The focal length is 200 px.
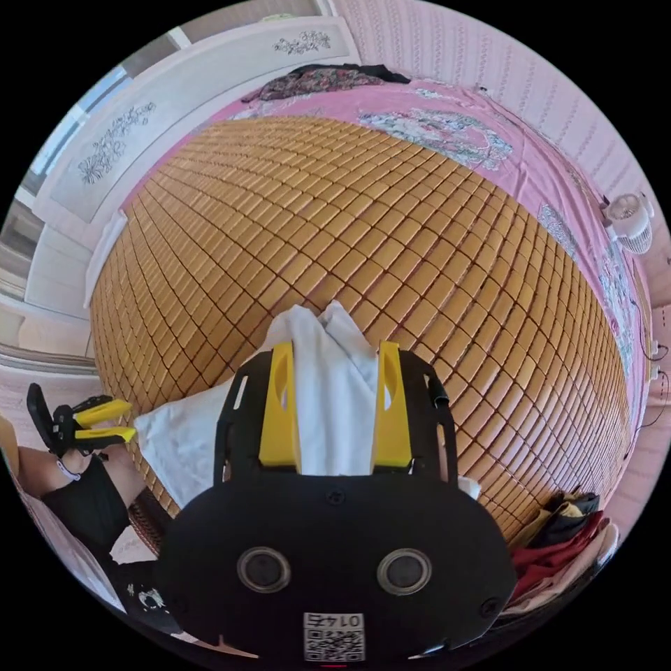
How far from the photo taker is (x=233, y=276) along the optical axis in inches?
9.66

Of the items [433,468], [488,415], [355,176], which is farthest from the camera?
[355,176]

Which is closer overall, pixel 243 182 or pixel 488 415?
pixel 488 415

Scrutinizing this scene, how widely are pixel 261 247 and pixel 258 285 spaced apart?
0.201 feet

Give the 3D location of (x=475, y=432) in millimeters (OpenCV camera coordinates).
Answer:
(161, 103, 177)

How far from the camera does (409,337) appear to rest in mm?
207

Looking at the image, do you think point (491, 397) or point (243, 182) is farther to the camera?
point (243, 182)

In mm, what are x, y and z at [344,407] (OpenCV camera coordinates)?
(10, 65, 191)

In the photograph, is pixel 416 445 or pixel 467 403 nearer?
pixel 416 445

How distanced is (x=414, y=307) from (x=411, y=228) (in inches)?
4.53

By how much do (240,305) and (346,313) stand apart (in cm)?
13.8

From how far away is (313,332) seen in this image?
0.207m

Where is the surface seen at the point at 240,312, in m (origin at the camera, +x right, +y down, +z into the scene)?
(-0.121, -0.038, 0.234)

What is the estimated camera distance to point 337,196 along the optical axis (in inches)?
9.89

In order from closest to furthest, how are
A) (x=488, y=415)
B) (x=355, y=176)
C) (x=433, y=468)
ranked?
(x=433, y=468) → (x=488, y=415) → (x=355, y=176)

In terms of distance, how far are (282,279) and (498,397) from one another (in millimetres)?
303

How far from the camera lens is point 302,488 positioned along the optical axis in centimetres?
4.5

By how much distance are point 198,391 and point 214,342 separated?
2.86 inches

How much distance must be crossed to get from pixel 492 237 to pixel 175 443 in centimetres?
56.9

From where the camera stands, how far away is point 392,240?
22.8cm

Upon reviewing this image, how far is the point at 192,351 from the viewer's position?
235 mm

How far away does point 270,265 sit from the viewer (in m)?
0.240

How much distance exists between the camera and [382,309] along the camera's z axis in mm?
216
